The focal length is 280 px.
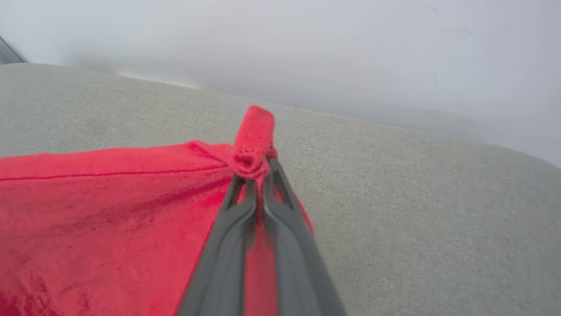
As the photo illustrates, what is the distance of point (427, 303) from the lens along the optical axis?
11.30 inches

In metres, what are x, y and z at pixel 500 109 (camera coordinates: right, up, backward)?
(0.405, 0.089, -0.532)

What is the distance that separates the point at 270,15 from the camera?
489 mm

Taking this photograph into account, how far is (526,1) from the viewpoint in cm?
38.3

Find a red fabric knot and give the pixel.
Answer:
(252,137)

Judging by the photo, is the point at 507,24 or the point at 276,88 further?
the point at 276,88

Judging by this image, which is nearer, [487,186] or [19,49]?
[487,186]

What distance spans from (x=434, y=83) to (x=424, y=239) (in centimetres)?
32.7

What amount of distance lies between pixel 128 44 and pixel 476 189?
748 millimetres

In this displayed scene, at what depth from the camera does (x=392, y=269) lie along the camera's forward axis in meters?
0.303

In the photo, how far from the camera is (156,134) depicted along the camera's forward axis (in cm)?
39.9

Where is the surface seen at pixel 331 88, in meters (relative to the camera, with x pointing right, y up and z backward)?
(0.105, 0.147, -0.591)

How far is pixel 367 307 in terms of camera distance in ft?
0.928

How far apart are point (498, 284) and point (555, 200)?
0.508 ft

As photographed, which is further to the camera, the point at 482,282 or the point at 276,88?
the point at 276,88

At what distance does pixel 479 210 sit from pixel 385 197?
10.9 cm

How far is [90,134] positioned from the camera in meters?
0.399

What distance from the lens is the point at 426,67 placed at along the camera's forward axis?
50.0cm
